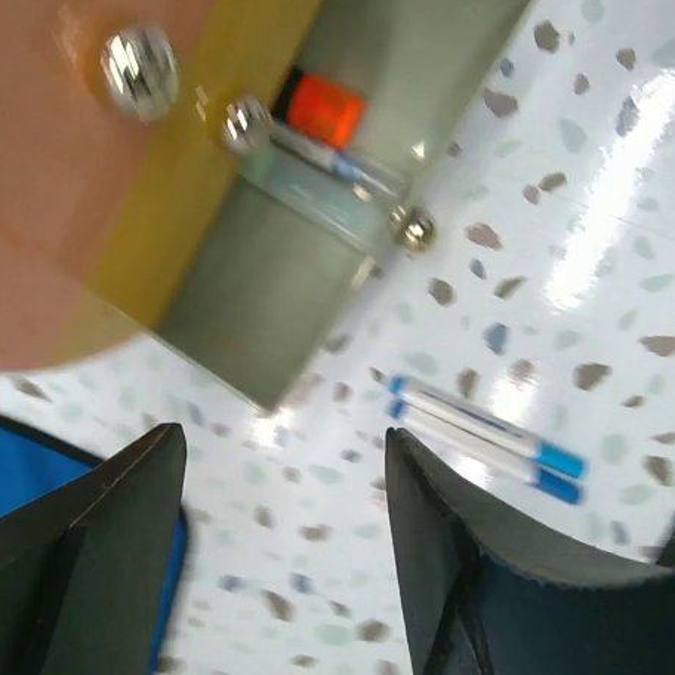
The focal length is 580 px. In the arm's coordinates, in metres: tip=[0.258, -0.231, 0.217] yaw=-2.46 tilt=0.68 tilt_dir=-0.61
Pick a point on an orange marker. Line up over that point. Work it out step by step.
Orange marker: pixel (324, 108)
Where the gripper would land: (372, 313)
Error right in the image ≈ -0.024 m
Error up in the image ≈ 0.112 m
Image right, in the arm's axes = (cos(yaw), sin(yaw)) = (cos(-2.46), sin(-2.46)) = (-0.777, -0.630)
Image up, in the arm's axes = (-sin(yaw), cos(yaw)) = (0.630, -0.777)
Move = error right × image right + error up × image up = -0.024 × (-0.777, -0.630) + 0.112 × (0.630, -0.777) = (0.089, -0.072) m
New position = tip + move = (0.258, -0.231) + (0.089, -0.072) = (0.347, -0.303) m
Length of the move = √(0.089² + (-0.072)²) = 0.114 m
Lined up to begin with (within 0.02 m)? 0.114 ≥ 0.02, so no
